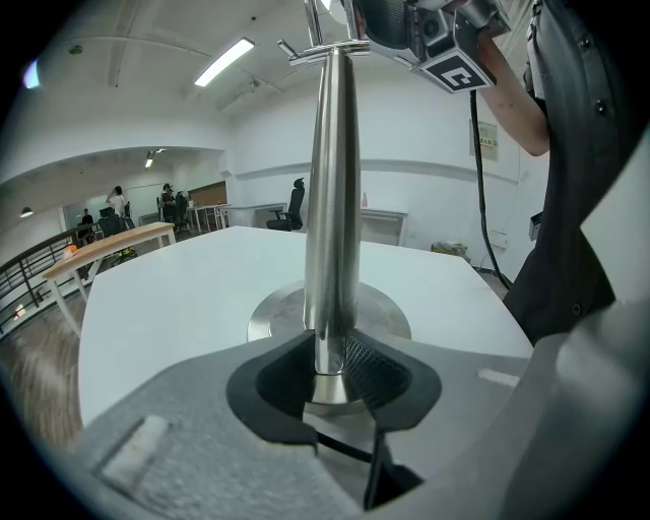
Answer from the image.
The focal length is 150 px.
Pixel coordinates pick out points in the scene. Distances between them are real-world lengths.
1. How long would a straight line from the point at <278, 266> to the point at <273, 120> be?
3.53 m
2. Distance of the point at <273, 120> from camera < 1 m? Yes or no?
No
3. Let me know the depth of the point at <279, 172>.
2.83 m
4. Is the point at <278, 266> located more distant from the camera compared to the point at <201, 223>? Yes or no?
No
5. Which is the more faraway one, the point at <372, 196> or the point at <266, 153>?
The point at <266, 153>
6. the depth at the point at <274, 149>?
2.60 m
